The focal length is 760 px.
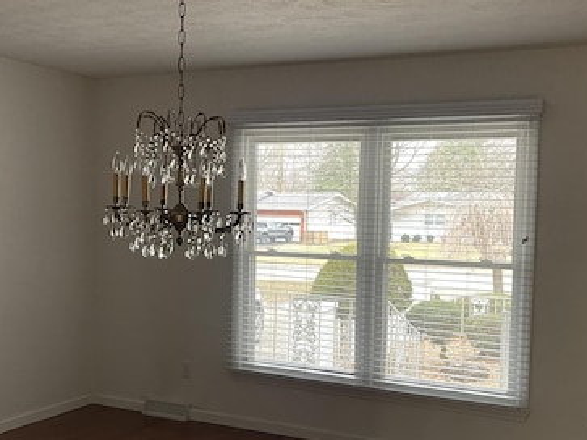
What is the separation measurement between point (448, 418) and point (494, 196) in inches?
55.0

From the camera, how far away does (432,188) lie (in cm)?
476

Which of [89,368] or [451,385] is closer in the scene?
[451,385]

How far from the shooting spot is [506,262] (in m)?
4.57

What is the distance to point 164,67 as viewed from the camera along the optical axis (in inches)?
213

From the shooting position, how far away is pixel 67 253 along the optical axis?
18.8 ft

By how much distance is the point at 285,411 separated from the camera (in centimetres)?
522

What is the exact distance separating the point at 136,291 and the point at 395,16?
3005 millimetres

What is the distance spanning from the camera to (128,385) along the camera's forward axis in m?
5.83

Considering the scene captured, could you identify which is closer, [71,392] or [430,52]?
[430,52]

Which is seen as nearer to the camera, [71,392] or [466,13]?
[466,13]

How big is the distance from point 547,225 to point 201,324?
98.1 inches

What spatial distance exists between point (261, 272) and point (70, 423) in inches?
69.7

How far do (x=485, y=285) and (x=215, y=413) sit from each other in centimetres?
217

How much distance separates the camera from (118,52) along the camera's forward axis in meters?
4.89

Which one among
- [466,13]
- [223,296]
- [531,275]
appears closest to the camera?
[466,13]

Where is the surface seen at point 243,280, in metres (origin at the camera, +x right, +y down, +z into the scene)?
(-0.35, 0.43, 5.36)

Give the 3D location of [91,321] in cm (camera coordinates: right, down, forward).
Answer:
(-160, 80, 595)

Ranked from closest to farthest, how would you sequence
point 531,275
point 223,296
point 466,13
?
1. point 466,13
2. point 531,275
3. point 223,296

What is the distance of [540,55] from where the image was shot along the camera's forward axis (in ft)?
14.8

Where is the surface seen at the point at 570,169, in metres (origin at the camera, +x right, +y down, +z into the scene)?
(1.57, -0.29, 4.42)

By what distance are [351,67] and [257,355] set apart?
205cm

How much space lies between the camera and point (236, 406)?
5388 millimetres
